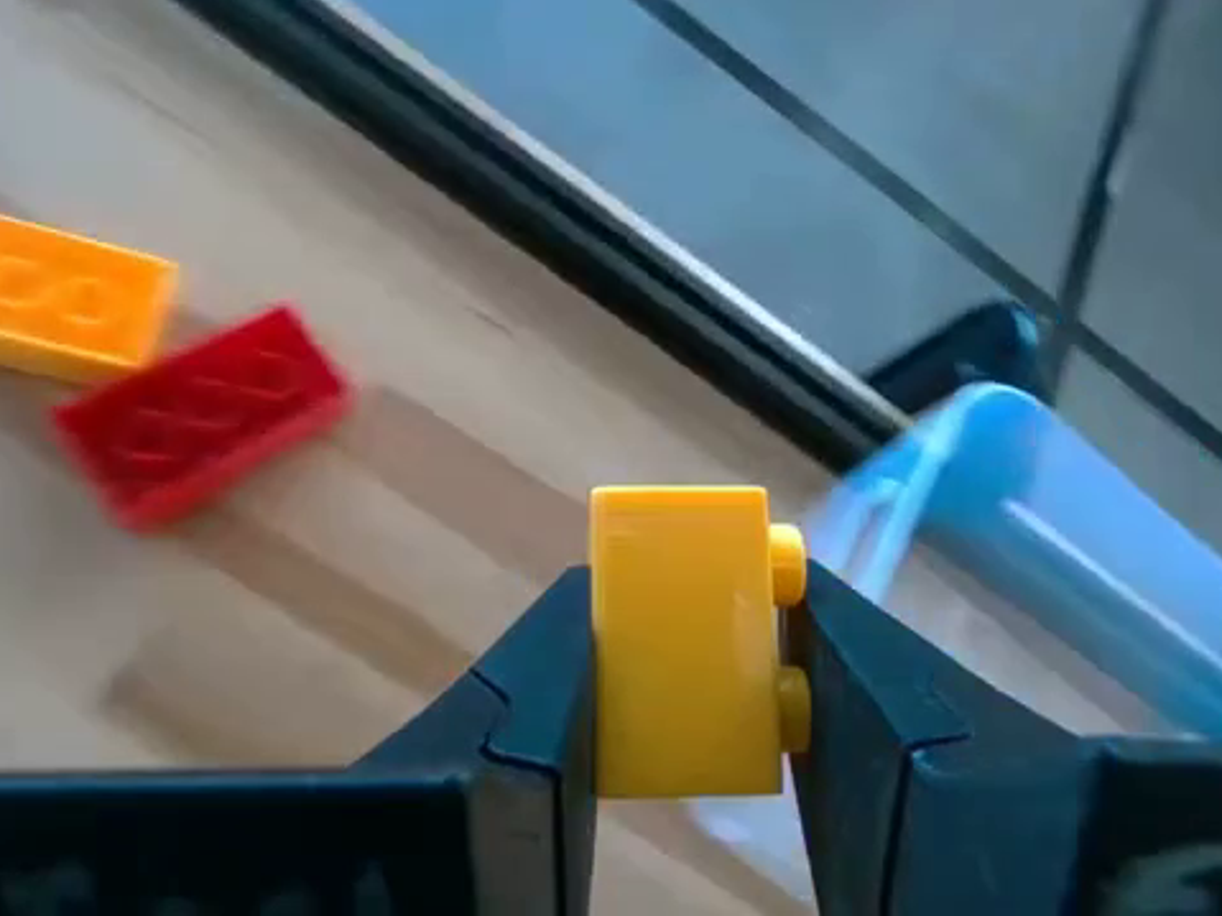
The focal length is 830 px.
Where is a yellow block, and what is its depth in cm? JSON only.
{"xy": [682, 634], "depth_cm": 9.0}
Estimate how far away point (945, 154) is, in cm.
186.1
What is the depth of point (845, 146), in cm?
171.5
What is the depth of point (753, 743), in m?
0.087
